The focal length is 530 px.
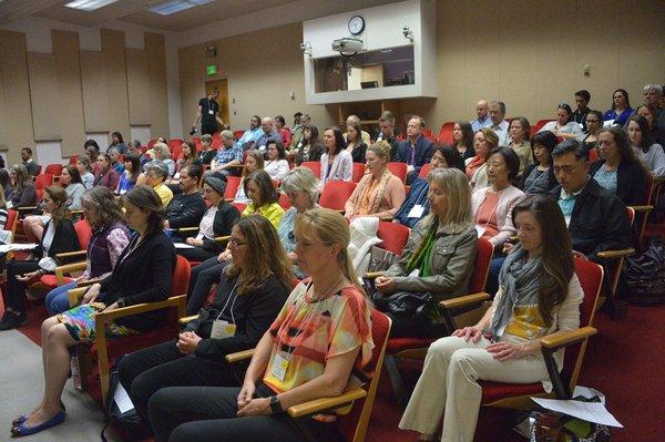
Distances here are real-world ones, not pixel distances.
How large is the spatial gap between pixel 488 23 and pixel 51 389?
7.46m

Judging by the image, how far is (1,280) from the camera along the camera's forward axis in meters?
4.34

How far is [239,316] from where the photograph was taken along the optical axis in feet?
6.99

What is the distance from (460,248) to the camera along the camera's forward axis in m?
2.44

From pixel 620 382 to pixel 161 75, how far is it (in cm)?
1248

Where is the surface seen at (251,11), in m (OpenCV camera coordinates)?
(-1.67, -4.29, 10.91)

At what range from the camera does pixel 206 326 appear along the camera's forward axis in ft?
7.27

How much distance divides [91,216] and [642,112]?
487 centimetres

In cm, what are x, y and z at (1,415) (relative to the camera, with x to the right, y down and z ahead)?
(-164, 97, 264)

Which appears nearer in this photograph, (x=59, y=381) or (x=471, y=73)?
(x=59, y=381)

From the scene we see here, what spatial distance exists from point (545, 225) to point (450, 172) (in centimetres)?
70

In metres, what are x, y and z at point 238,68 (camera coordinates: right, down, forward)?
(-2.03, -3.32, 11.57)

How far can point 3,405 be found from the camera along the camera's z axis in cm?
274

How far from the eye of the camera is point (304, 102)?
10.4 meters

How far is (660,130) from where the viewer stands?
16.1 ft

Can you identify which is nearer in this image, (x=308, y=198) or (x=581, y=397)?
(x=581, y=397)

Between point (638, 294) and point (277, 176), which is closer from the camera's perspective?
point (638, 294)

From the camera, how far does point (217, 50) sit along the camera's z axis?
11.9m

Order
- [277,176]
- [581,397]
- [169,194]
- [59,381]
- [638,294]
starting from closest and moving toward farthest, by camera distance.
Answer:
[581,397], [59,381], [638,294], [169,194], [277,176]

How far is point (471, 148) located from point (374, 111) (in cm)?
417

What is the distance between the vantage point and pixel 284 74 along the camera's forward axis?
1070 cm

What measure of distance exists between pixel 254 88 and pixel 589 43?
21.9 ft

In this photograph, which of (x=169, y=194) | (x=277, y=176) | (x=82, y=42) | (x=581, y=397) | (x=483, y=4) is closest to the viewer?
(x=581, y=397)
